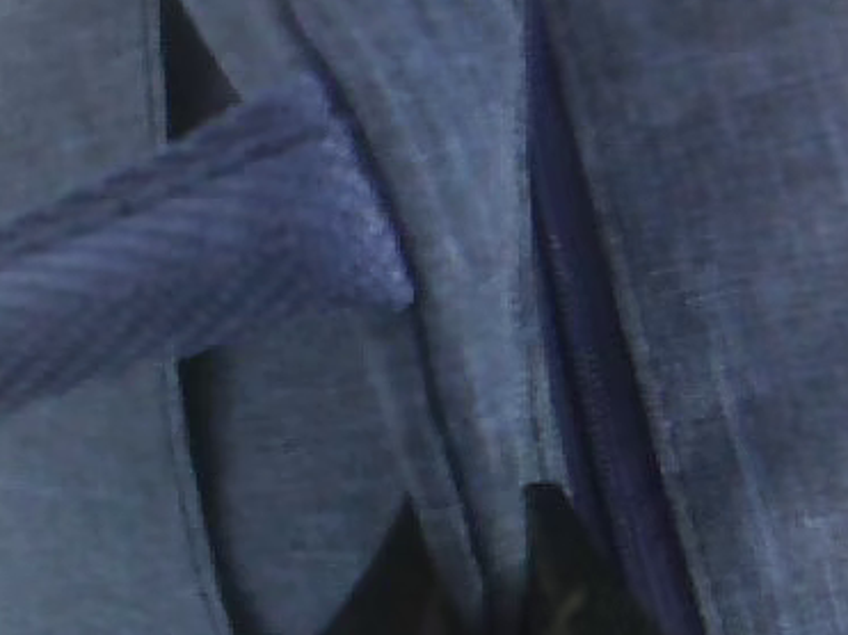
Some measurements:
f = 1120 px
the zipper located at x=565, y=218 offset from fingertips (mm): right 8, up 40, forward 10
